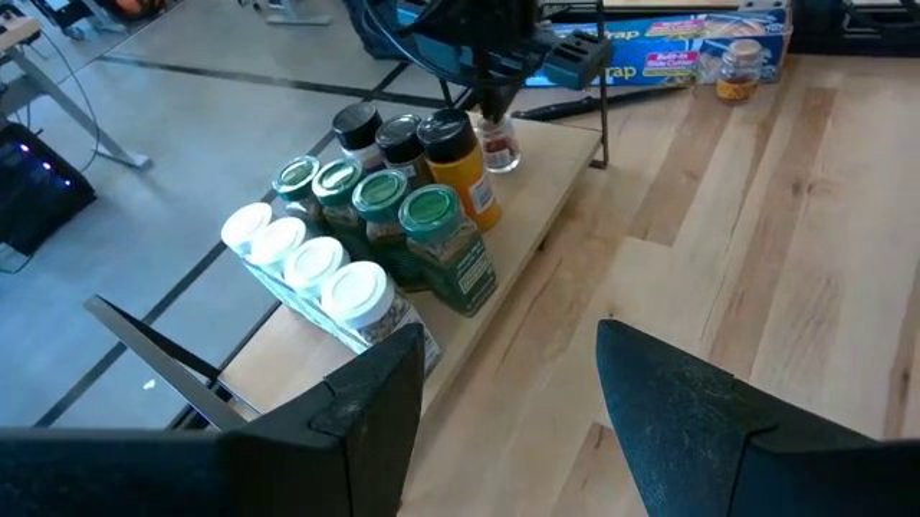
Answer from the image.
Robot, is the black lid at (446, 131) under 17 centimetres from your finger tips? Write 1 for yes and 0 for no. 0
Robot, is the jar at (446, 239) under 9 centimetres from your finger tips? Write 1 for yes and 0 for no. 0
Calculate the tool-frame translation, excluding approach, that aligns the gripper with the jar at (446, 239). 2.3 centimetres to the left, 4.0 centimetres down
